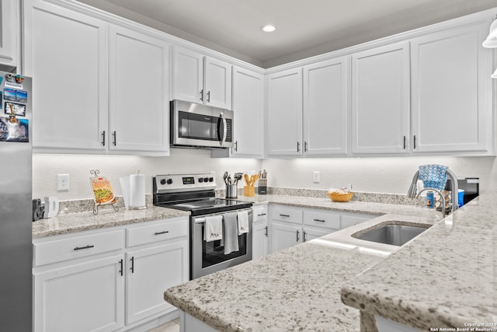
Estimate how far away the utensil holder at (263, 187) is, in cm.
392.8
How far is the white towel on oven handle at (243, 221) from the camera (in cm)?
287.9
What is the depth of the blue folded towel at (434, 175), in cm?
210.9
